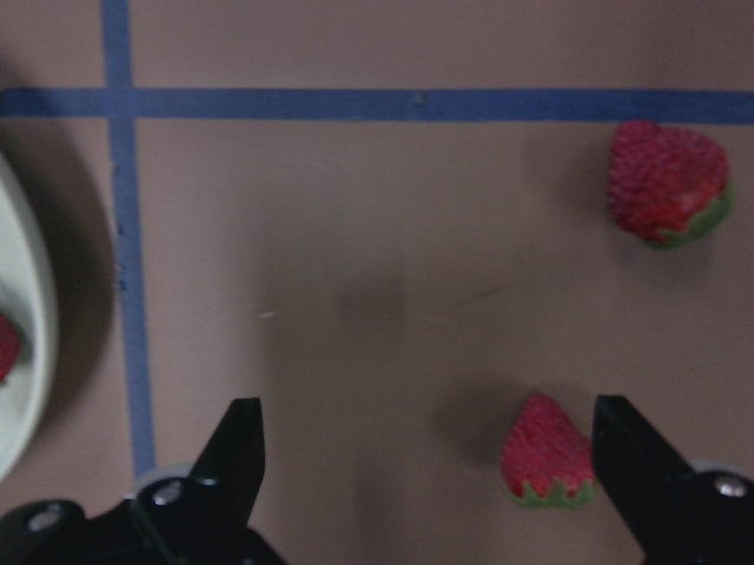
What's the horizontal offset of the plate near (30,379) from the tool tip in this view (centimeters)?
Left: 13.8cm.
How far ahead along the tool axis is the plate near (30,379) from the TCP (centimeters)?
About 3.2cm.
